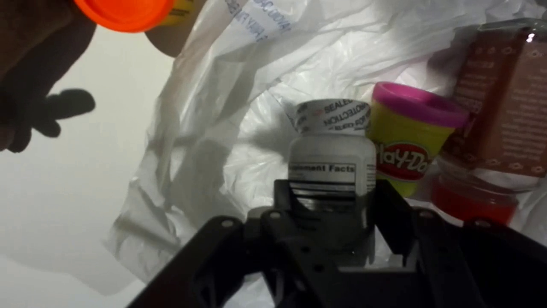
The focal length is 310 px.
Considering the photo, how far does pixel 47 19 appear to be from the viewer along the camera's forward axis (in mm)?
174

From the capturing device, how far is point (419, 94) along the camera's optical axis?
18.4cm

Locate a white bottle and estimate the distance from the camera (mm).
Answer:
(333, 149), 152 mm

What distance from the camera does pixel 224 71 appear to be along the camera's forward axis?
0.158 metres

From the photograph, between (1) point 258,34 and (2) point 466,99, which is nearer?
(1) point 258,34

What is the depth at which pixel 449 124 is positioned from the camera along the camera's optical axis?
15.7 centimetres

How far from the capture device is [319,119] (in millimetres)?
157

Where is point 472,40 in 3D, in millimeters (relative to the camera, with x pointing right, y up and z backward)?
(114, 66, -180)

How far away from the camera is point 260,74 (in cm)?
18.9

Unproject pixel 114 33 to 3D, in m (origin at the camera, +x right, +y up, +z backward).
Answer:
(-0.105, 0.081, -0.206)

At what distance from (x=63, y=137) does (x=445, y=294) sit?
0.260 m

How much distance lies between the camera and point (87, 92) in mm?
222

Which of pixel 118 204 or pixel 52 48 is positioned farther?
pixel 118 204

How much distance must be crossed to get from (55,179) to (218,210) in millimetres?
139

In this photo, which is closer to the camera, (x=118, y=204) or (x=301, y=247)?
(x=301, y=247)

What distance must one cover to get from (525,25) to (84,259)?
0.348 meters

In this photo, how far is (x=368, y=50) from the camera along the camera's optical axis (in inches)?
7.34
